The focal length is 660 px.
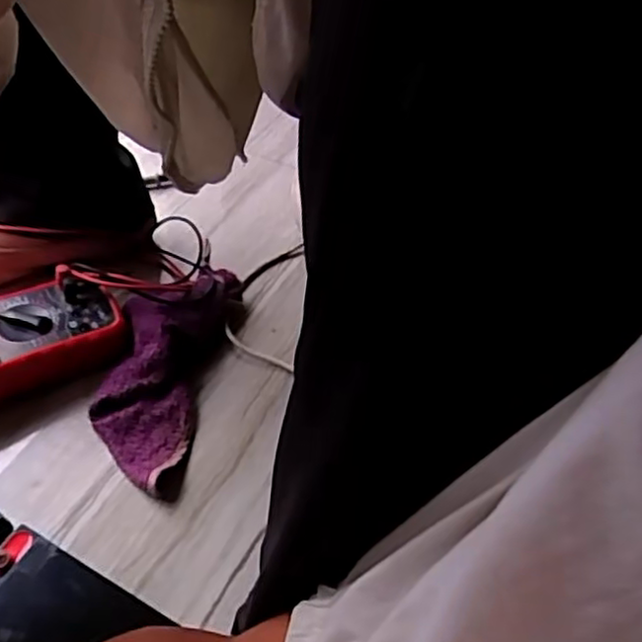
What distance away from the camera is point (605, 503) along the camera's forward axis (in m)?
0.14

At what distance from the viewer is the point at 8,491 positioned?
0.49 m

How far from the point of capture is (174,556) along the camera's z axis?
47.0cm

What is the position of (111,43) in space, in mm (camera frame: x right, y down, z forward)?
(-97, -128, 296)

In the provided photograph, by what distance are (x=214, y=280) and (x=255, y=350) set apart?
0.243 feet

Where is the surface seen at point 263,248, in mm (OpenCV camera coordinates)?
(-63, -78, 701)

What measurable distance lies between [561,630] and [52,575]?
0.29 m

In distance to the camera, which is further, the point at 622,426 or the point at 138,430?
the point at 138,430

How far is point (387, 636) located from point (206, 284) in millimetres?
447

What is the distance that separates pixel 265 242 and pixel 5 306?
0.27 meters

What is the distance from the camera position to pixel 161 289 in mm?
593

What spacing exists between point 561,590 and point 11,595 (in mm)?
300

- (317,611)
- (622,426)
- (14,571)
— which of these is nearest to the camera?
(622,426)

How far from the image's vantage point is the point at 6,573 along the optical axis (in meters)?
0.35

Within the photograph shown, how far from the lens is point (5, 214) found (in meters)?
0.55

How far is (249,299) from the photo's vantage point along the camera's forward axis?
64.5 centimetres

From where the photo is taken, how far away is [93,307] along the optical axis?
563 mm

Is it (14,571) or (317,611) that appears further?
(14,571)

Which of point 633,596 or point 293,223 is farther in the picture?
point 293,223

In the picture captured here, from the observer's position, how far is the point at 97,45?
297 mm

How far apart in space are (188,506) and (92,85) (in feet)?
1.01

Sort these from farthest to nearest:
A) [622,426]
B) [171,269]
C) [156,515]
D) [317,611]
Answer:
[171,269] > [156,515] > [317,611] > [622,426]

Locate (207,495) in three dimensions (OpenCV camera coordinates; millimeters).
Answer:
(-86, 131, 500)
